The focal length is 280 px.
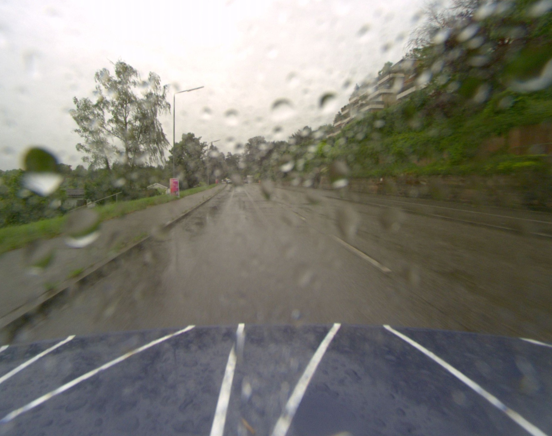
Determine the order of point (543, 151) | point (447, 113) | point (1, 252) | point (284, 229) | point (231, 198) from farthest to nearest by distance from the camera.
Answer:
1. point (231, 198)
2. point (447, 113)
3. point (543, 151)
4. point (284, 229)
5. point (1, 252)

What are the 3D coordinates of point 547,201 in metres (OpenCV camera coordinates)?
(8.40, -0.60, 10.04)

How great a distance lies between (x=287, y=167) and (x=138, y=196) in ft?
98.6

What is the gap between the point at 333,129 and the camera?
64182mm

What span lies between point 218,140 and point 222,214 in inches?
1532

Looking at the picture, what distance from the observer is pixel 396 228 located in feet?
31.3

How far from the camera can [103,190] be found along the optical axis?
77.3 ft

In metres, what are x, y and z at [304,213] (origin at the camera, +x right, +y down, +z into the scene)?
(1.22, -0.24, 13.53)

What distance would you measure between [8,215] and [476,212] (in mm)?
24160

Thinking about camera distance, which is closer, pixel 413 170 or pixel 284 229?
pixel 284 229

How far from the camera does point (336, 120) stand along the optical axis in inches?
2622

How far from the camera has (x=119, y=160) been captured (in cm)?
2676

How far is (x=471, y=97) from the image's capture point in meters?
14.6

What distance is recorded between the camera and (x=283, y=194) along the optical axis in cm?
2827

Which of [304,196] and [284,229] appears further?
[304,196]

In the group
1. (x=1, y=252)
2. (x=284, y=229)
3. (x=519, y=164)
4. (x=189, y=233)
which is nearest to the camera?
(x=1, y=252)

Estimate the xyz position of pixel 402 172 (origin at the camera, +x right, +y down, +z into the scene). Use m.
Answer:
(7.62, -2.88, 18.36)

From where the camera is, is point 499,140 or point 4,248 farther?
point 499,140

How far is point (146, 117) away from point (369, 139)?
21931 millimetres

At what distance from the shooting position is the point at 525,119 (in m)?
11.9

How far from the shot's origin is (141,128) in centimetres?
2646

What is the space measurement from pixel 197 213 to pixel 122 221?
4.38 metres

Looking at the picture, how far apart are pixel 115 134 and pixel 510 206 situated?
95.4 feet
